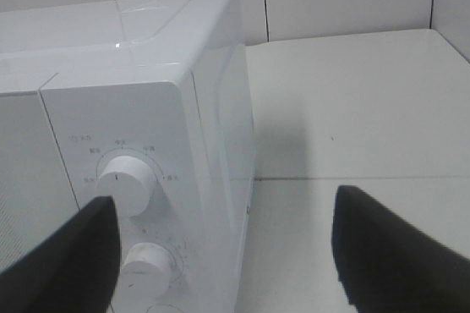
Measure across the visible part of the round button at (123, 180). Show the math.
Real span ≈ 3.6 cm
Edge pixels: (107, 164), (147, 204)
Span in pixels = √((147 - 107)² + (204 - 164)²) = 57 px
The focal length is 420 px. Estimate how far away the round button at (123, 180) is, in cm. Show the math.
Depth = focal length × real span / span in pixels = 420 × 3.6 / 57 = 26.5 cm
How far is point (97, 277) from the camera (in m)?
0.103
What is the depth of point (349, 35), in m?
1.008
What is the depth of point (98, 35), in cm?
36.4
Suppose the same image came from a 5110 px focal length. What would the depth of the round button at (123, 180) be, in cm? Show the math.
Depth = focal length × real span / span in pixels = 5110 × 3.6 / 57 = 322.7 cm
